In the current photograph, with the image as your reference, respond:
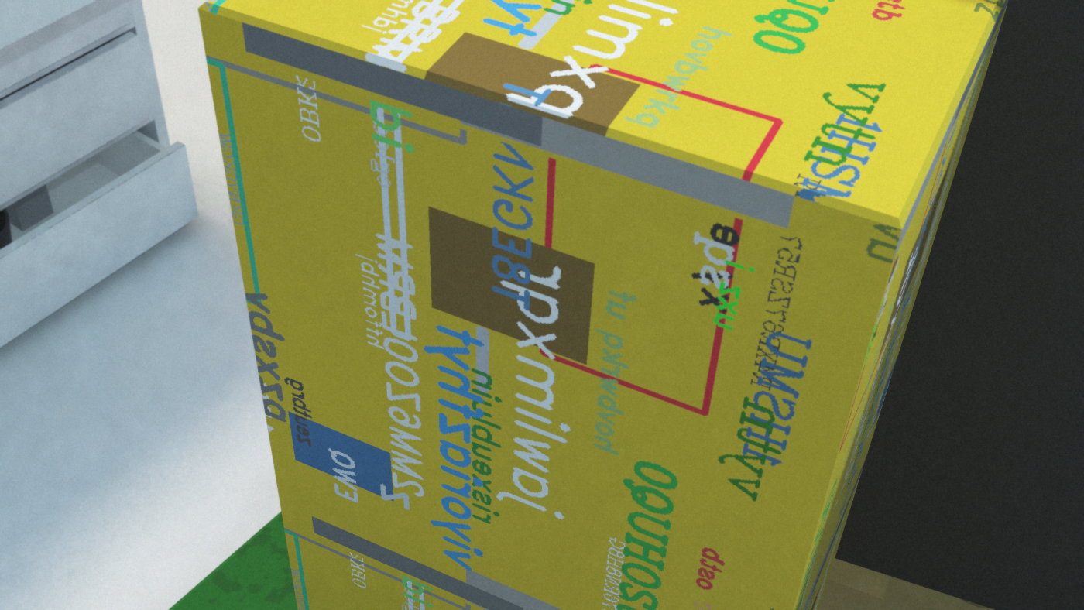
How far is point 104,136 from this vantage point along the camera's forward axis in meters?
1.461

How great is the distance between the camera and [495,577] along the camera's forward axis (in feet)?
0.752

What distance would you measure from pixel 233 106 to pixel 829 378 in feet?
0.286

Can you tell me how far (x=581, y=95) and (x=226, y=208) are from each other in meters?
1.499

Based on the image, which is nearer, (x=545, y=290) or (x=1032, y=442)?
(x=545, y=290)

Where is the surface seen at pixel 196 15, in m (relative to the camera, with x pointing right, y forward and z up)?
(-0.490, 1.909, 0.411)

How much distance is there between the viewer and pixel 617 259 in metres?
0.169

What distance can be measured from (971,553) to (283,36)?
19.9cm

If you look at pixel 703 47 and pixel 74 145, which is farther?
pixel 74 145

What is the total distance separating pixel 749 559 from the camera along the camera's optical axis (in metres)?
0.195

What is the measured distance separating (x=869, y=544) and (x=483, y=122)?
0.591 ft

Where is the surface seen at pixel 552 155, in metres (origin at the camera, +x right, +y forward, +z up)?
(0.001, 0.163, 0.018)

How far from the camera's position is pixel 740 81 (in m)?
0.165

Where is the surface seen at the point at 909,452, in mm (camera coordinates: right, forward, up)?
(77, 282, -31)

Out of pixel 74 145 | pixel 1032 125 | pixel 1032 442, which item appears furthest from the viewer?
pixel 74 145

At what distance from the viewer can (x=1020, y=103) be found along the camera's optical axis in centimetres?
22.1

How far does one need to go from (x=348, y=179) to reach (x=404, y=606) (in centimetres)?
9.9

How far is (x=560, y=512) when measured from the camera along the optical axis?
0.209m

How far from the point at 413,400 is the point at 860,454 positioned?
3.17 inches

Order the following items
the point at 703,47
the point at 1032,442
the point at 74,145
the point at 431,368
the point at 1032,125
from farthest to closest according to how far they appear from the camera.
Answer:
1. the point at 74,145
2. the point at 1032,442
3. the point at 1032,125
4. the point at 431,368
5. the point at 703,47

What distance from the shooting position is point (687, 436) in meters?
0.185

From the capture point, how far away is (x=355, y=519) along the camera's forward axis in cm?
23.8

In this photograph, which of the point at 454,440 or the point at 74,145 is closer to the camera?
the point at 454,440
